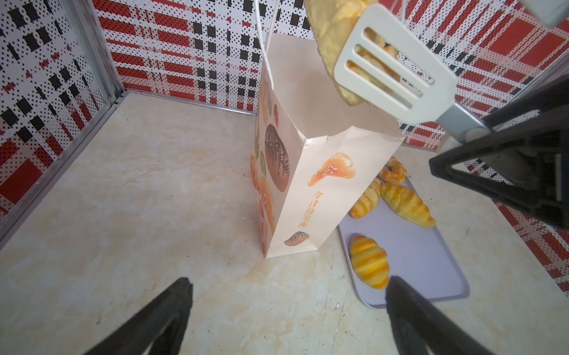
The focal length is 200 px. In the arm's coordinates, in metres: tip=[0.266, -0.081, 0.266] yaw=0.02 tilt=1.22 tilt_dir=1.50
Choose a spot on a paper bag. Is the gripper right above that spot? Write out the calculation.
Paper bag: at (323, 200)
Going straight down, the gripper lands at: (242, 344)
Error right in the image ~ 0.067 m
Error up in the image ~ 0.121 m
Image right, in the arm's axes = (cos(yaw), sin(yaw)) = (cos(0.02), sin(0.02)) = (1.000, 0.020)
Image up, in the arm's axes = (-sin(yaw), cos(yaw)) = (-0.020, 1.000)
Move = error right * image right + error up * image up = 0.067 * (1.000, 0.020) + 0.121 * (-0.020, 1.000) = (0.065, 0.122) m
Goal = tip + move = (0.266, -0.081) + (0.065, 0.122) = (0.331, 0.041) m
Distance to move = sqrt(0.065**2 + 0.122**2) = 0.138 m
Lined up (within 0.02 m)? 0.138 >= 0.02, so no
